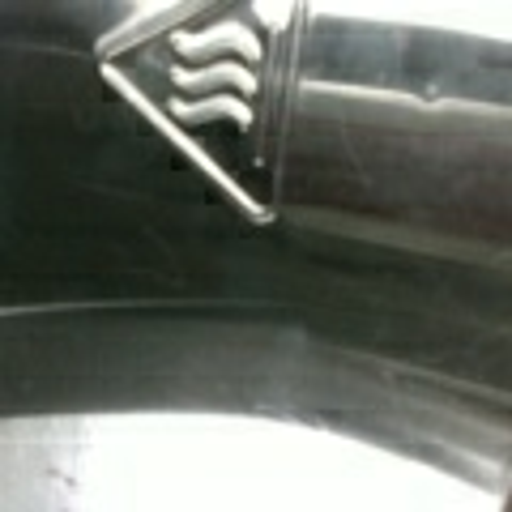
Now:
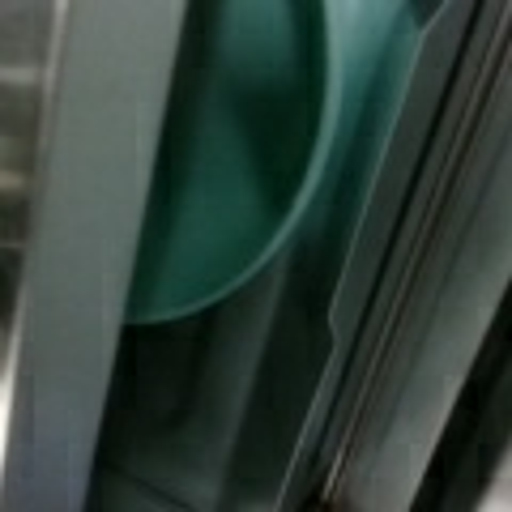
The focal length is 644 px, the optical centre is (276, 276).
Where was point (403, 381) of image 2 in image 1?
out of view
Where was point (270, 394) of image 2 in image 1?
hidden
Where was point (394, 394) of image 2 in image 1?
out of view
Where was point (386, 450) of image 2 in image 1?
out of view
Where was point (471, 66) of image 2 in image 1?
out of view
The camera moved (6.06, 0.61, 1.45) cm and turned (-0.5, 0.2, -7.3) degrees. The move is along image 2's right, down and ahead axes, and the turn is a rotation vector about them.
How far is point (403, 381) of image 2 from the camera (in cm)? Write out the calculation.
In image 1: out of view, so can't triangulate
Estimated depth ~ 27.3 cm
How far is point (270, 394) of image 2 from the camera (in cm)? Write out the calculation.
In image 1: hidden, so can't triangulate
Estimated depth ~ 21.4 cm
